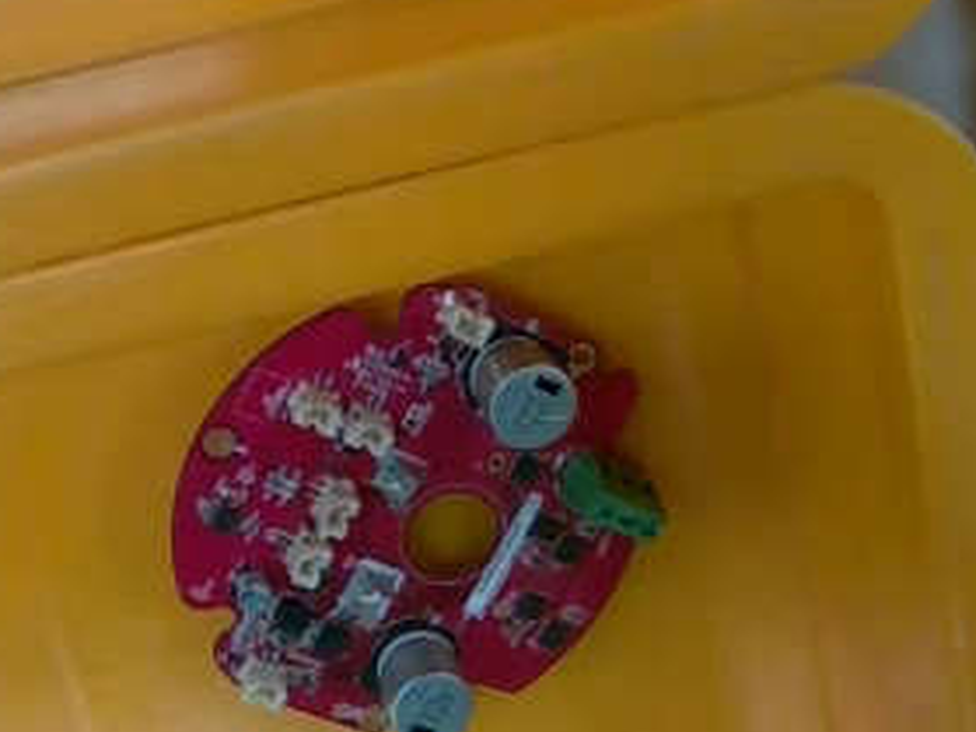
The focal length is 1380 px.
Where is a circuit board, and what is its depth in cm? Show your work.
Pixel: (309, 499)
Edges: (235, 682), (578, 337)
Size in pixels = sqrt((578 - 235)**2 + (682 - 337)**2) = 486 px
Real size ~ 9.3 cm
Distance from the camera = focal length * real size / size in pixels = 1380 * 9.3 / 486 = 26.4 cm
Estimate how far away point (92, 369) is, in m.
0.263
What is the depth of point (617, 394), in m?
0.263
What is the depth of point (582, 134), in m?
0.191
